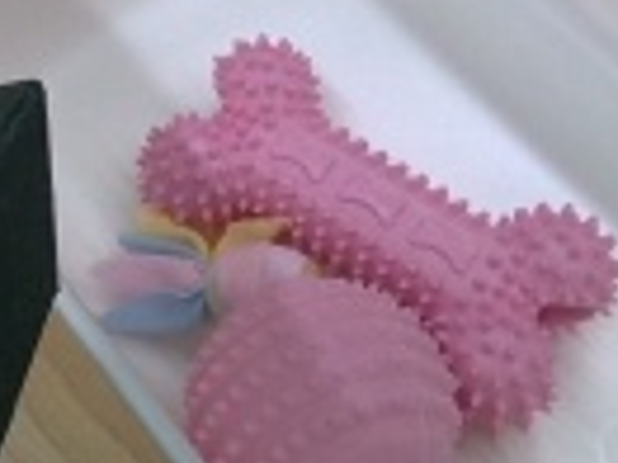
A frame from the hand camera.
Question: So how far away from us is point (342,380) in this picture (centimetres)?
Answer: 20.7 centimetres

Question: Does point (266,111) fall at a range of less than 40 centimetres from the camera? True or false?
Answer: True

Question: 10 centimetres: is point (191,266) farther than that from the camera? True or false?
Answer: True

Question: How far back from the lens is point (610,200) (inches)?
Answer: 11.0 inches

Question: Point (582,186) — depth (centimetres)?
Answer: 28.1 centimetres

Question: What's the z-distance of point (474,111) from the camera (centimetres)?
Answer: 29.3 centimetres

